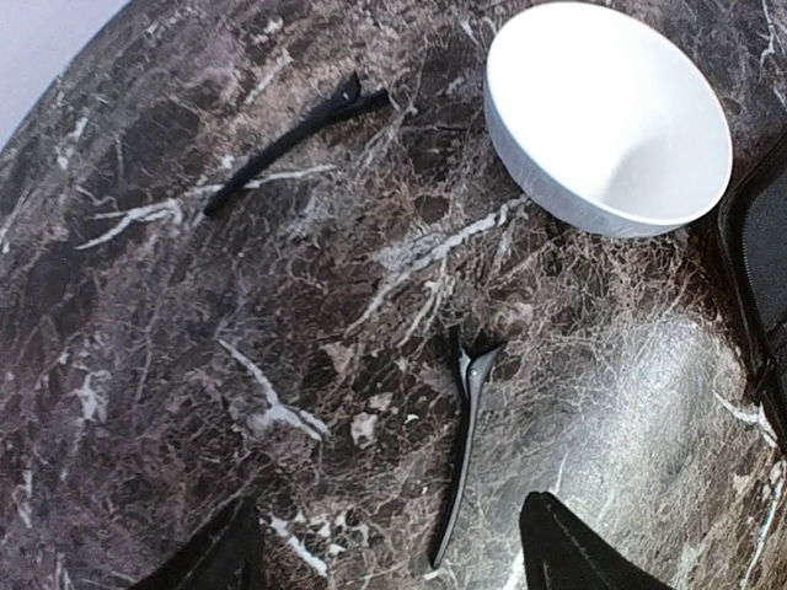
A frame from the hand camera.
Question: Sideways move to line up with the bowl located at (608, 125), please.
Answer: right by 116mm

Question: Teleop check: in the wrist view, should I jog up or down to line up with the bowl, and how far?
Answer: up by 93mm

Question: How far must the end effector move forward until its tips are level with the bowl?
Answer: 148mm

